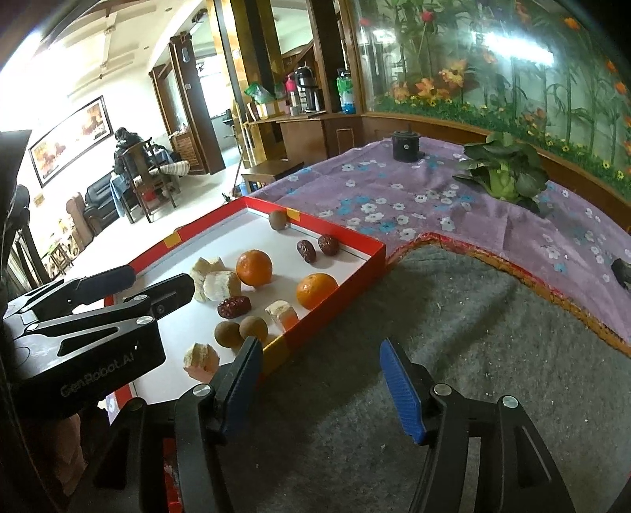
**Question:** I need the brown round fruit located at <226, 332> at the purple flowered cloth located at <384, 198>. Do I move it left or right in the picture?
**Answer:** Right.

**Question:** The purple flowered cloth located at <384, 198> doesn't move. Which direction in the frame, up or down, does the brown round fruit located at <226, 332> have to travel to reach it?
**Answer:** Up.

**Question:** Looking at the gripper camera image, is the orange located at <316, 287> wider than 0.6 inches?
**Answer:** Yes.

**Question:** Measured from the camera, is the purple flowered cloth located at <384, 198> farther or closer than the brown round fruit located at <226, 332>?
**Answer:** Farther.

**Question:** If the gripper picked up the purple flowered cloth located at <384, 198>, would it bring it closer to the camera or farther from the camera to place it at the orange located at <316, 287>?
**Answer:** Closer.

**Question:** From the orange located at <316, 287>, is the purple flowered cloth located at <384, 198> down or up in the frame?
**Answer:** Up.

